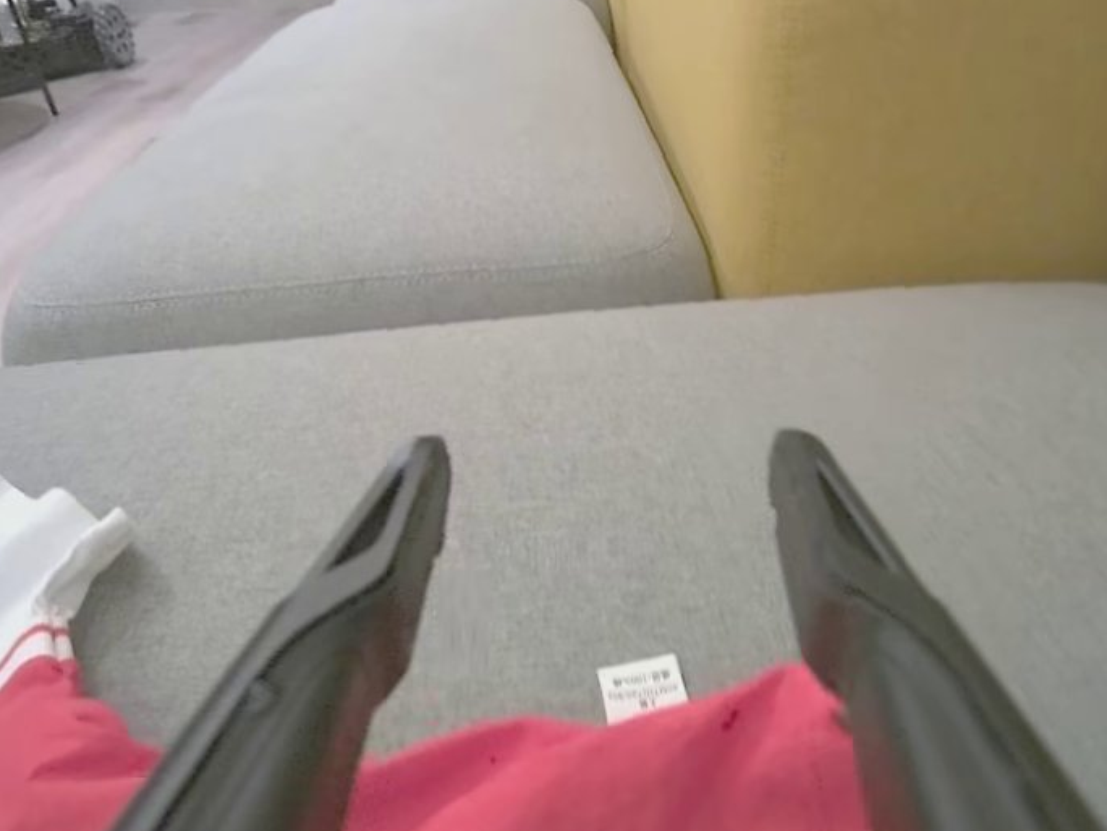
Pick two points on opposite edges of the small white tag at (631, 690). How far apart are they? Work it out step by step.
Real size ≈ 2.5 cm
Opposite edges: (603, 697), (682, 679)
Size in pixels = √((682 − 603)² + (697 − 679)²) = 81 px
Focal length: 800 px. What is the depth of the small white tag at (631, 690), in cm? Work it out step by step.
Depth = focal length × real size ÷ size in pixels = 800 × 2.5 ÷ 81 = 24.7 cm
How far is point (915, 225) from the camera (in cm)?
56.2
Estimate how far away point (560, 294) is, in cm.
60.4
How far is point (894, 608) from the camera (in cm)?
7.6
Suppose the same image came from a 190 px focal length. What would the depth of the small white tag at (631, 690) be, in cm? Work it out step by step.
Depth = focal length × real size ÷ size in pixels = 190 × 2.5 ÷ 81 = 5.9 cm
